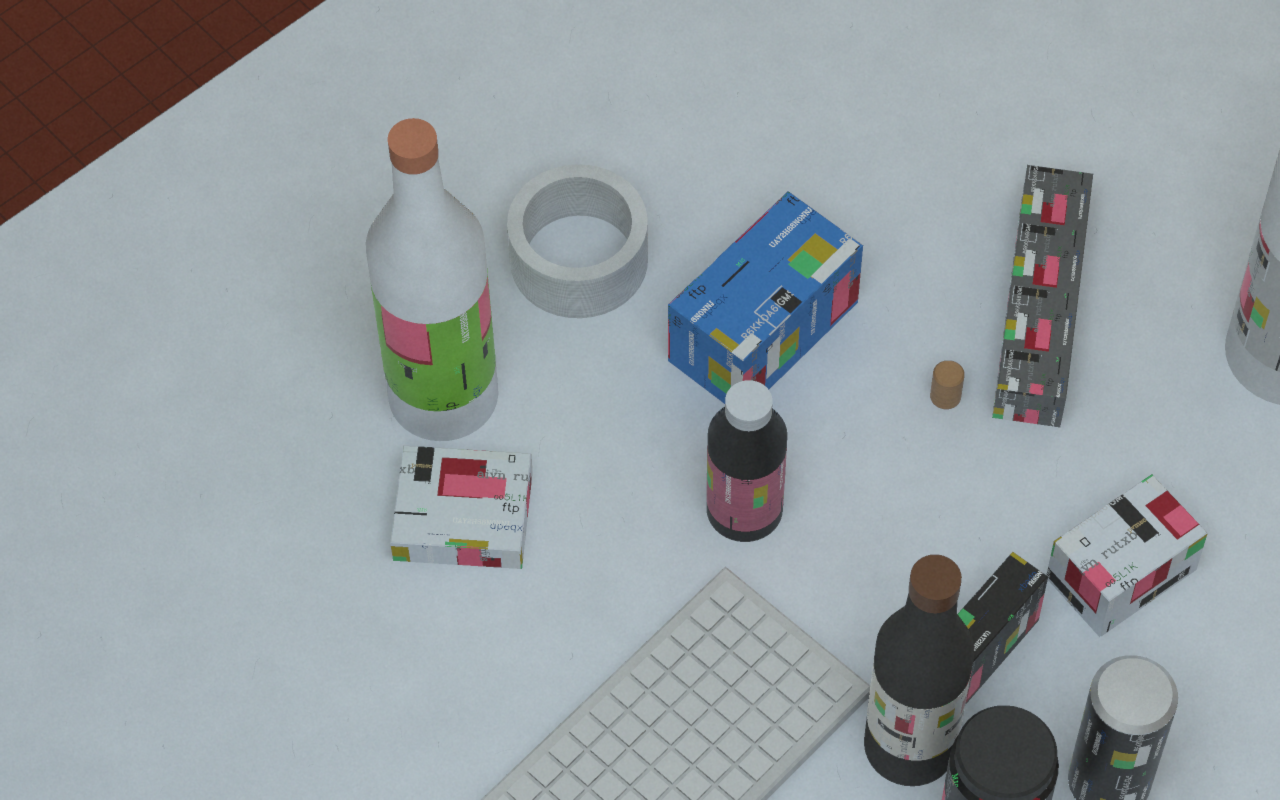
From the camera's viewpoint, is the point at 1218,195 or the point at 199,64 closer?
the point at 1218,195

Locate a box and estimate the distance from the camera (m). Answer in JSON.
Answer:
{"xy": [1126, 555], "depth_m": 2.041}

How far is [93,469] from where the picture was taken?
214.2 cm

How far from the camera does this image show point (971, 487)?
2129 mm

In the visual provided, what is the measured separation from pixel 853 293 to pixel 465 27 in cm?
37.3

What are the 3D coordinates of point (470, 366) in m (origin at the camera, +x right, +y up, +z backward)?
(-0.112, 0.022, -2.083)

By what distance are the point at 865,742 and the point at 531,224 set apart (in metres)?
0.45

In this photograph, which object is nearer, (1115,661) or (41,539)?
(1115,661)

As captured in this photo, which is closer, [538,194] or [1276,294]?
[1276,294]

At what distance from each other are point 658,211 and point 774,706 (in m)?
0.40

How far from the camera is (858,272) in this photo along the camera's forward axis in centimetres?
216.8

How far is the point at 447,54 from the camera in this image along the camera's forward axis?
2320mm

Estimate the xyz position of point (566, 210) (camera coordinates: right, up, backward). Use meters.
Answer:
(-0.052, 0.135, -2.238)

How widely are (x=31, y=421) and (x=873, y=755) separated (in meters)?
0.62

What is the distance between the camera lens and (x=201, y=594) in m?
2.09

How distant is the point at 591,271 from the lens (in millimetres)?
2163

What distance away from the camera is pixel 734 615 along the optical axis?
206.1 centimetres

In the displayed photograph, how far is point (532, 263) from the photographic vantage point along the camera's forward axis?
216.7cm
